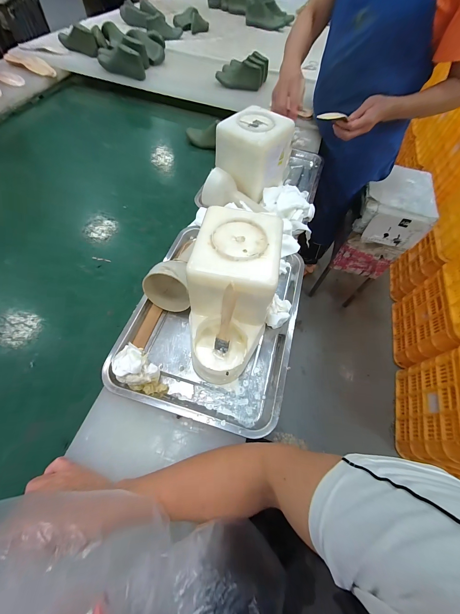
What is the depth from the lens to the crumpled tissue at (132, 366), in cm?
36.6
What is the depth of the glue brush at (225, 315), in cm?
34.0
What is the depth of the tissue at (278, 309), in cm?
45.0
